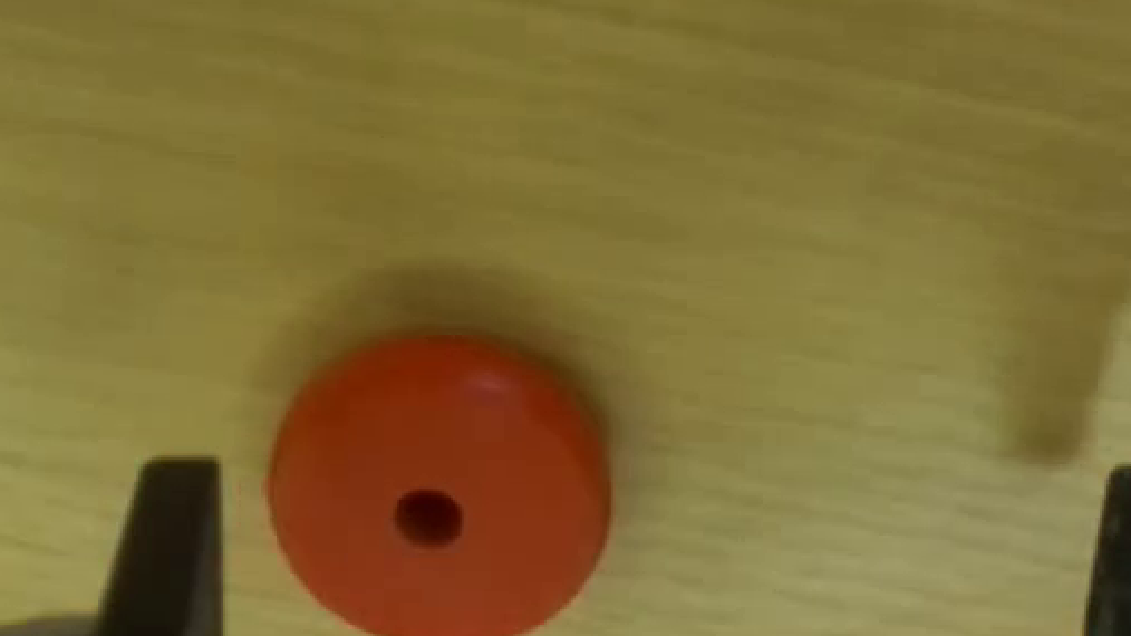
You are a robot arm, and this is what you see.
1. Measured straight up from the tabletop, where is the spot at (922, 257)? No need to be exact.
0 inches.
